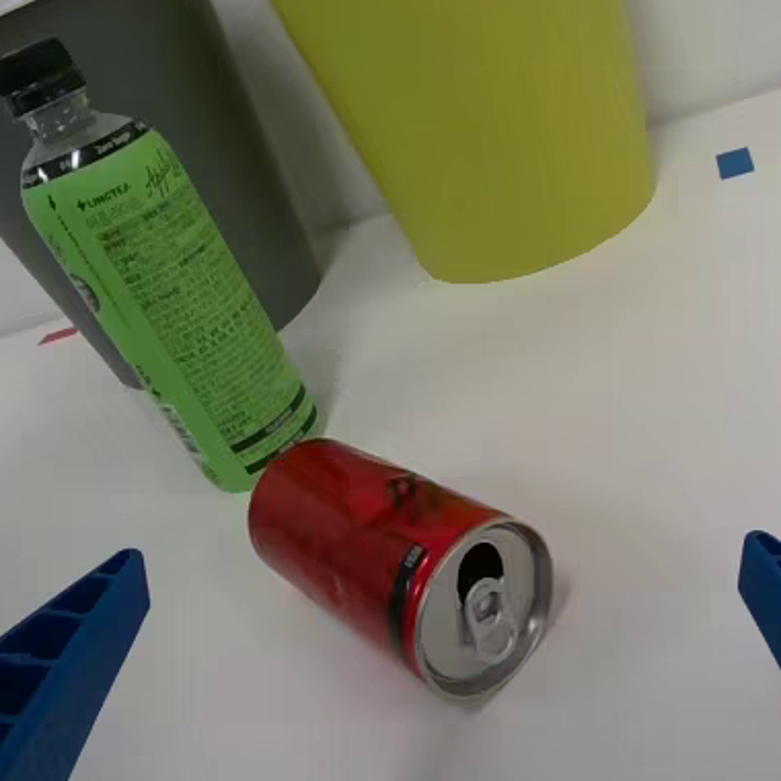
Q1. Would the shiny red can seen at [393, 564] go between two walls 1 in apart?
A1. No.

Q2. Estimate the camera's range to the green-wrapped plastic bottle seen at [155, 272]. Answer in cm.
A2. 32.6 cm.

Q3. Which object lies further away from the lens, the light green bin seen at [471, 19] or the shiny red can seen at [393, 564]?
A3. The light green bin.

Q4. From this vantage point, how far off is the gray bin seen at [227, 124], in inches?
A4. 19.1 in.

